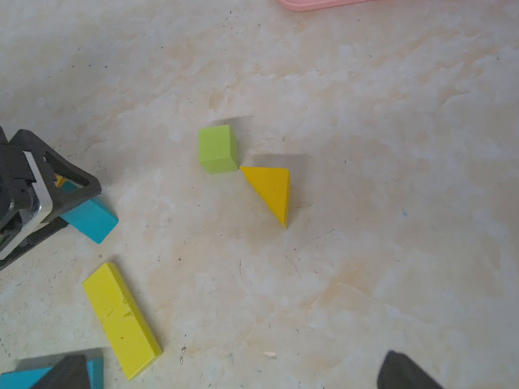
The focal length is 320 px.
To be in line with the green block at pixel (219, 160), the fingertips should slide 17 millimetres to the left.
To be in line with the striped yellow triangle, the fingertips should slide 24 millimetres to the right.
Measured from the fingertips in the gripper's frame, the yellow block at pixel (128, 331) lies 89 millimetres to the left, 126 millimetres down and 114 millimetres forward.
